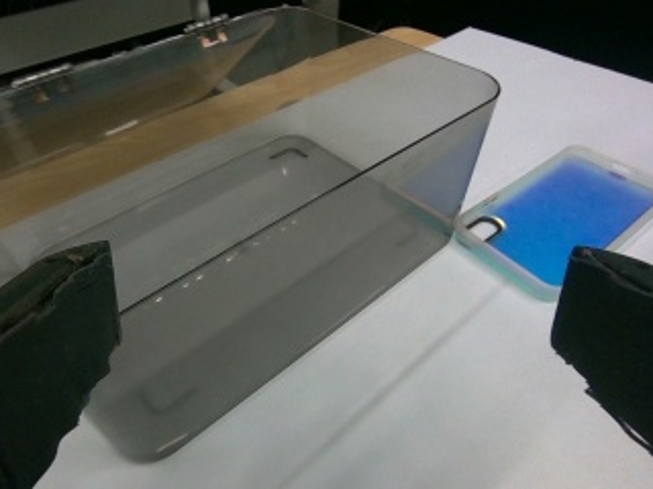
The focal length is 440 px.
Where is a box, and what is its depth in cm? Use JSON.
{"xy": [256, 149], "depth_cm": 35.2}
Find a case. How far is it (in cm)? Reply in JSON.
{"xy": [584, 202], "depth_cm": 29.5}
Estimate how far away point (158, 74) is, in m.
0.27
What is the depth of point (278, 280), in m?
0.17
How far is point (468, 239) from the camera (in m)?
0.27
